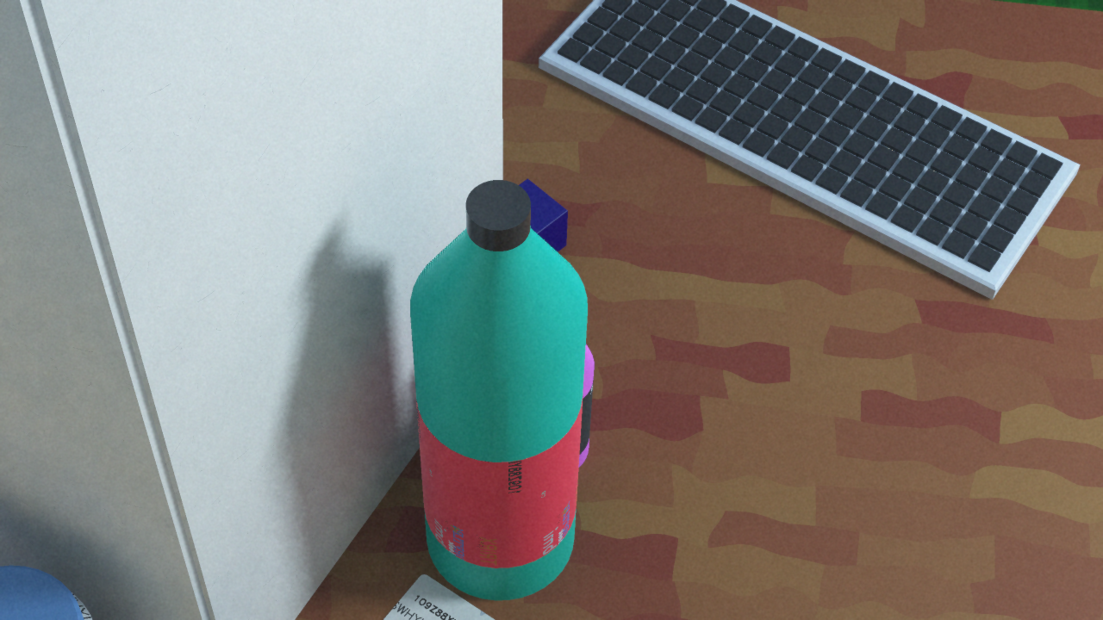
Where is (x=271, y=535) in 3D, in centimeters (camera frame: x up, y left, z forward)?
(-11.9, 14.8, 99.0)

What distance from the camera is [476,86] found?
97.9 cm

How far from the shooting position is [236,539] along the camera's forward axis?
3.114 feet

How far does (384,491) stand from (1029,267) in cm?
45.3

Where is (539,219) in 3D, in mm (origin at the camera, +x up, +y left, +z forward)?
(59, 8, 1206)

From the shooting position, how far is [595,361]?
1.188 m

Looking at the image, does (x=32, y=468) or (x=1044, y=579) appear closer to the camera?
(x=32, y=468)

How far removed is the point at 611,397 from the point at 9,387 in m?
0.423

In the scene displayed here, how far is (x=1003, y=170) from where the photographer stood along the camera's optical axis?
1.265 metres

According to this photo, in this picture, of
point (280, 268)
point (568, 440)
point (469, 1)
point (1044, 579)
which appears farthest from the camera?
point (1044, 579)

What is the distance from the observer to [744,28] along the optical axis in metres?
1.339

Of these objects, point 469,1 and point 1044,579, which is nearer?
point 469,1

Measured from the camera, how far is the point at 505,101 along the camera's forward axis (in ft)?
4.317

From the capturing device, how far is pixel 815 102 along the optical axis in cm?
129.8

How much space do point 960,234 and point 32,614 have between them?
64.1 cm

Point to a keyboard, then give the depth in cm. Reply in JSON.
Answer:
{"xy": [821, 129], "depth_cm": 128.7}

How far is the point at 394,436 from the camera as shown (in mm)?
1097

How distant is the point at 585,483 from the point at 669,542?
63 mm
